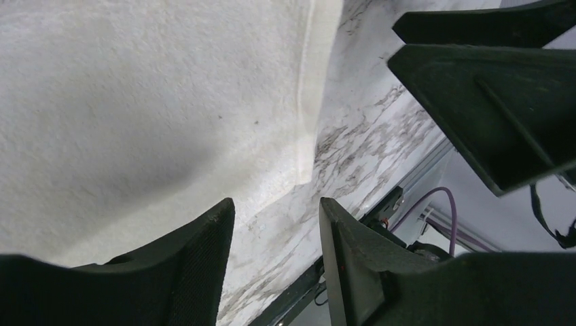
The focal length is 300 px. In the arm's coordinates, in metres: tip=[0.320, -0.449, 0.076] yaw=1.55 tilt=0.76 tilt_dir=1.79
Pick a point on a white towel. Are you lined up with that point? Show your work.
White towel: pixel (161, 91)
Spot straight below the gripper: (216, 153)
Gap right in the image ≈ -0.021 m
Gap up in the image ≈ 0.049 m
Image right, in the arm's axes = (cos(yaw), sin(yaw)) = (cos(1.55), sin(1.55)) = (0.021, 1.000)
Image up, in the arm's axes = (-sin(yaw), cos(yaw)) = (-1.000, 0.021)
Move = gap right · image right + gap up · image up = -0.021 · (0.021, 1.000) + 0.049 · (-1.000, 0.021) = (-0.049, -0.020) m
Target = tip + move = (0.320, -0.449) + (-0.049, -0.020) = (0.271, -0.469) m
Length of the move = √((-0.049)² + (-0.020)²) = 0.053 m
Lined up (within 0.02 m)? 0.053 ≥ 0.02, so no
